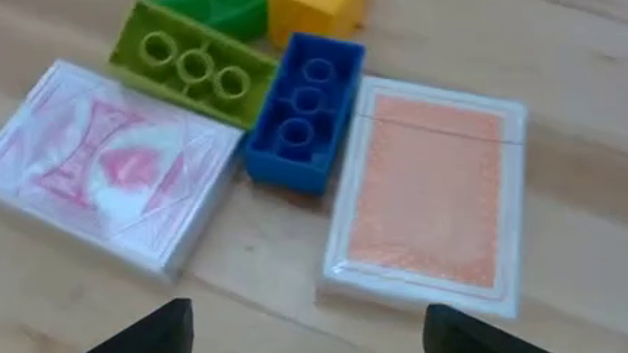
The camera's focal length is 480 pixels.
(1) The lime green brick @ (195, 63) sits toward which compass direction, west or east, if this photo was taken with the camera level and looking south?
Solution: east
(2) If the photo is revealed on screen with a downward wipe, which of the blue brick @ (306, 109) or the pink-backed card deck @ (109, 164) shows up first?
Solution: the blue brick
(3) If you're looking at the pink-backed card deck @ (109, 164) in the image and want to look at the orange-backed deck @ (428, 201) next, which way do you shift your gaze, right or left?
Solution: right
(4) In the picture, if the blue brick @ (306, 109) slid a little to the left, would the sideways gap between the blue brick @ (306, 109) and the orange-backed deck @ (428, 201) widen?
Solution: yes
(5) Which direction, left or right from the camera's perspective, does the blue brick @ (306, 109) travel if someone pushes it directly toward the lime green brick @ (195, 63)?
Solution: left
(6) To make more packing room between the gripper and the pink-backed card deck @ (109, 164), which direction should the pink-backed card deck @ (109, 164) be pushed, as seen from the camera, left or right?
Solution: left
